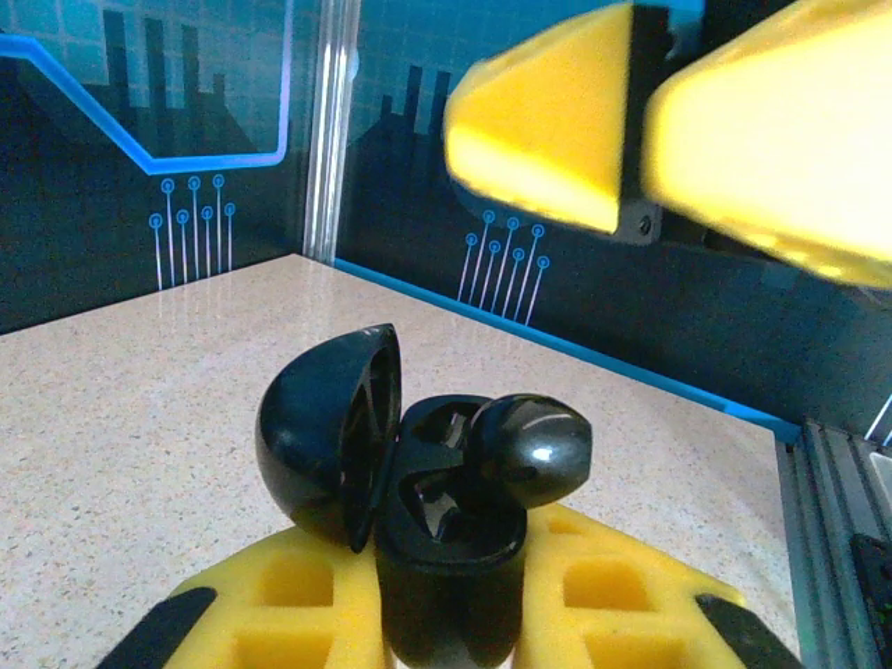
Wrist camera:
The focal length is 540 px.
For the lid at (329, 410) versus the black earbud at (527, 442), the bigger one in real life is the lid.
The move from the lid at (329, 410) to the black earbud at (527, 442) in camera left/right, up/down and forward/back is 1.0 in to the right, 0.1 in down and 0.1 in back.
